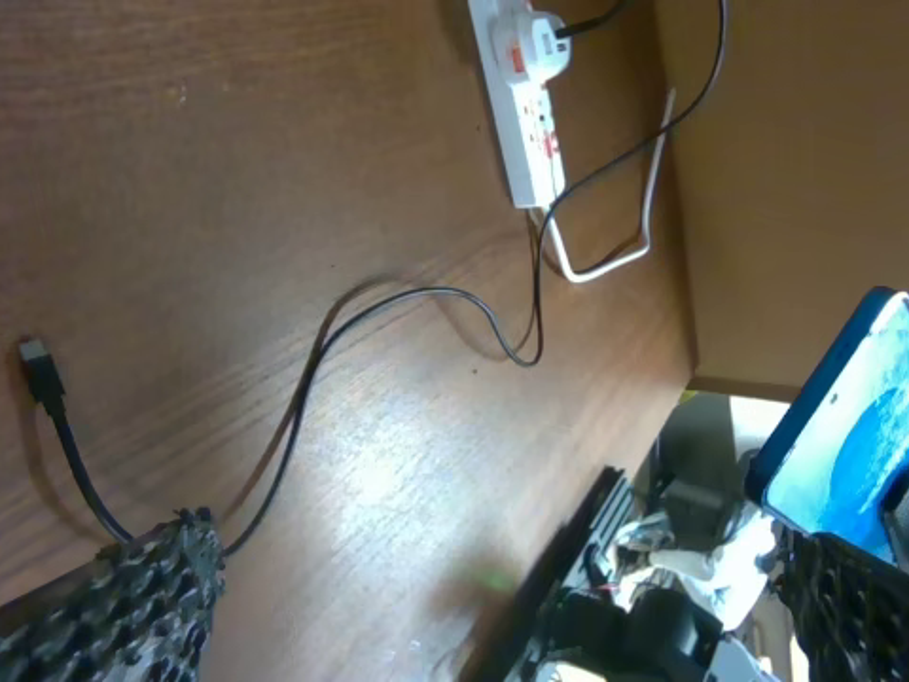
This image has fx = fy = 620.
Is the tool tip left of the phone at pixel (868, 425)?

Yes

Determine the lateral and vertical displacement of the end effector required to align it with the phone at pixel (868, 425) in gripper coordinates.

Right by 11.5 cm; down by 3.9 cm

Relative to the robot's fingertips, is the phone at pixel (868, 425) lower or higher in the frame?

Higher

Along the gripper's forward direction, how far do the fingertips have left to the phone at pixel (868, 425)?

Around 9.5 cm

